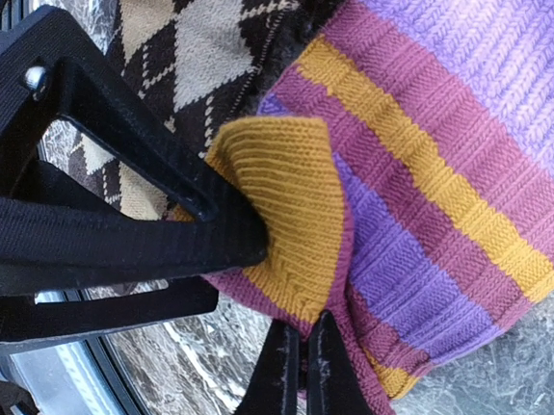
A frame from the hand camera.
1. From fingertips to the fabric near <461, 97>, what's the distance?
6.7cm
